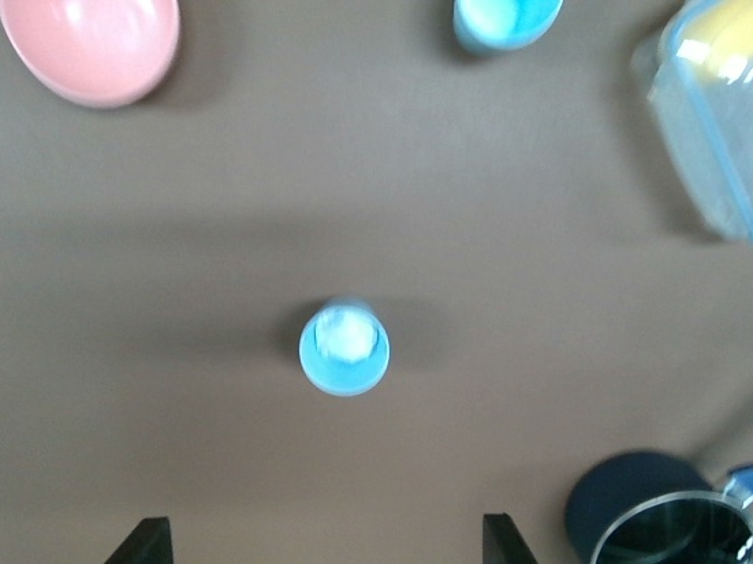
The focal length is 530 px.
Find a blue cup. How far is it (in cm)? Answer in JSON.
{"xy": [489, 26], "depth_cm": 43.4}
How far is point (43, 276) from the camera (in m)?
0.509
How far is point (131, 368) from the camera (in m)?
0.539
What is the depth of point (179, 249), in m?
0.500
